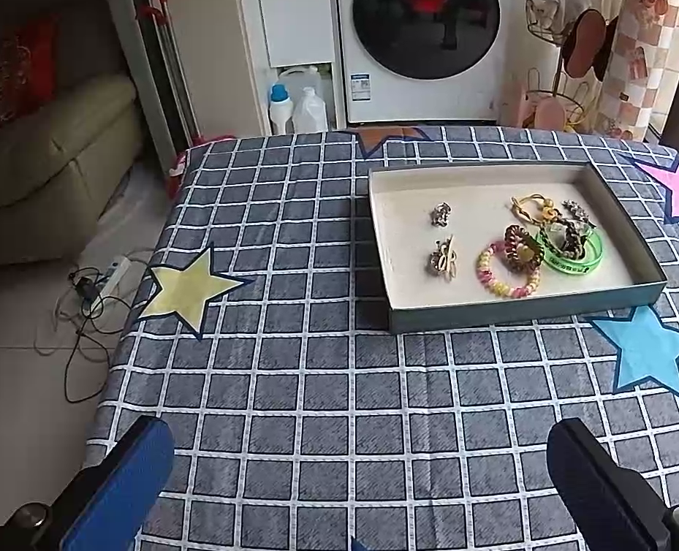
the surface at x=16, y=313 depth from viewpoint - 120.8 cm
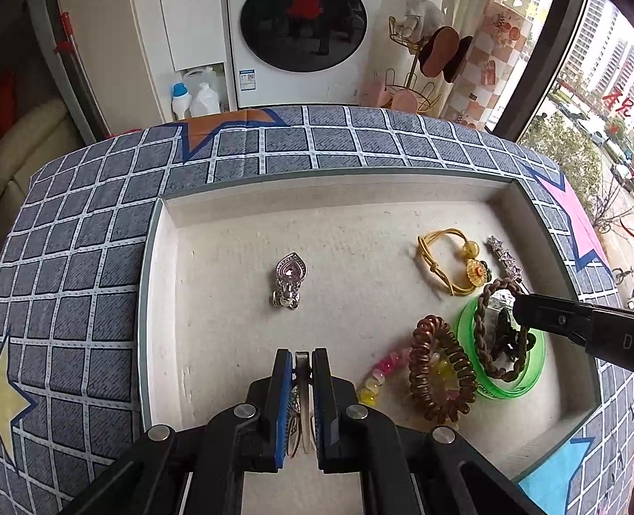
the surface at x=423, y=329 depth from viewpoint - 13.6 cm
